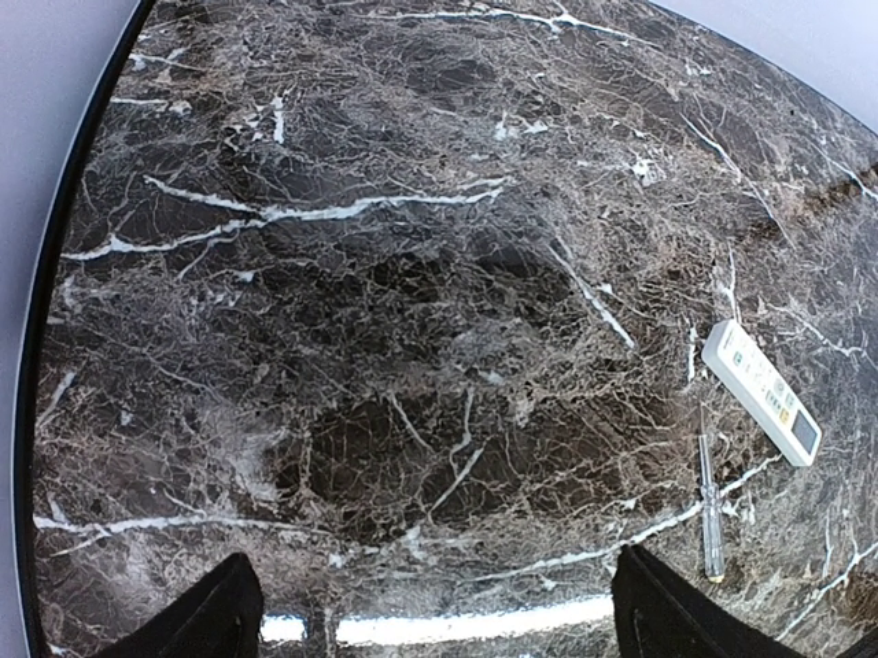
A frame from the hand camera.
<question>Should someone who says the white remote control appears right of the gripper in the wrist camera view be corrected?
Options: no | yes</question>
<answer>no</answer>
<question>Relative to the gripper in the camera image, which side does the white remote control leave unoccupied, left or right?
Options: right | left</question>
<answer>left</answer>
